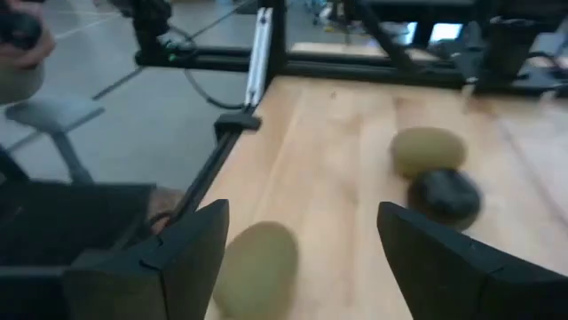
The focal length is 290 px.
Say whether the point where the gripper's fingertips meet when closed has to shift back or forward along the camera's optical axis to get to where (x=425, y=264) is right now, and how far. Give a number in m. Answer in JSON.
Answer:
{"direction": "back", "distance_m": 0.032}

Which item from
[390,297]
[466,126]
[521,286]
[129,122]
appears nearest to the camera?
[521,286]

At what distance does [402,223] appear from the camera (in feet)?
0.289

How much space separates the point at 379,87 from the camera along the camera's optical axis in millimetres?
467

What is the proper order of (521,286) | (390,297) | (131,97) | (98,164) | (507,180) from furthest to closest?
(131,97)
(98,164)
(507,180)
(390,297)
(521,286)

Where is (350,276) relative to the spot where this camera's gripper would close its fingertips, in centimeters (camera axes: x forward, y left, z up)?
(11.2, -4.2, -6.9)

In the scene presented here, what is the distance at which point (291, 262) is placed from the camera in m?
0.199

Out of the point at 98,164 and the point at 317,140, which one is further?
the point at 98,164

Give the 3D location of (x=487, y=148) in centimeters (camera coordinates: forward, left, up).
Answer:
(34.1, -24.5, 1.7)

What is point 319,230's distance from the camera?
0.254 metres

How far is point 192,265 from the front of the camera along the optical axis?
7.4 cm

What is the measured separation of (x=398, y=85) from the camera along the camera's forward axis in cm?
47.1

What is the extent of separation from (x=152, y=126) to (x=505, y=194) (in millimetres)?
1930

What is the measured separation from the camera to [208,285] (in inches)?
3.39

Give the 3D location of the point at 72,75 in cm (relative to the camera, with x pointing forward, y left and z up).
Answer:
(255.1, 187.6, 77.9)

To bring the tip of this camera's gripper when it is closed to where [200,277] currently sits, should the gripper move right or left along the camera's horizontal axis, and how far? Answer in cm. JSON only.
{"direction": "left", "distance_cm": 3.3}

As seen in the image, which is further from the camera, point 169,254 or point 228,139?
point 228,139

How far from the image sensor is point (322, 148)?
346mm

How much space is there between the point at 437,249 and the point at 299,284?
164 millimetres

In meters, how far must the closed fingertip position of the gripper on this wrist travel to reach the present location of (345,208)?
0.174

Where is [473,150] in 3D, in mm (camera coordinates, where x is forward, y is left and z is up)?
(337, -226, 14)

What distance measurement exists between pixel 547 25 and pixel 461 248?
1.600 feet

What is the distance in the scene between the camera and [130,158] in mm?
1617

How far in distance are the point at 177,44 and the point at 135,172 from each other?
1.162 metres

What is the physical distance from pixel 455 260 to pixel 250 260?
0.459ft

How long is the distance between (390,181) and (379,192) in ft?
0.071

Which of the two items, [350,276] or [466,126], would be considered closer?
[350,276]
